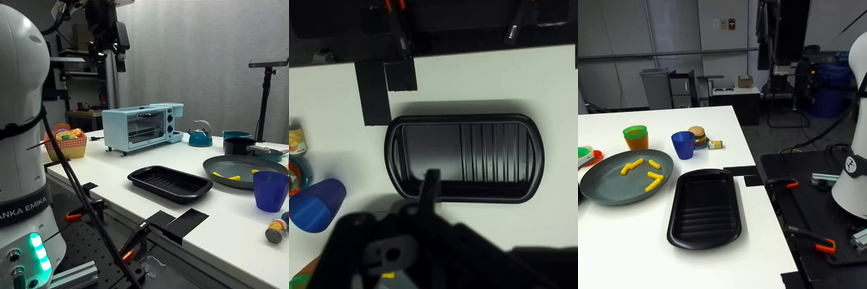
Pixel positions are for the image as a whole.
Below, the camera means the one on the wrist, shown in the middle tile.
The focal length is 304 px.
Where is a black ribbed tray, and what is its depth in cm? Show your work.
Pixel: (428, 150)
Edges: (384, 158), (544, 158)
Size in the image = 544 - 384 = 160 px
Real size ≈ 26.3 cm
Depth = focal length × real size / size in the image = 304 × 26.3 / 160 = 50.0 cm
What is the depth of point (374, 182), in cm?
56.8
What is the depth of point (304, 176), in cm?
57.3
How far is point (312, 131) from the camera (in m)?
0.552
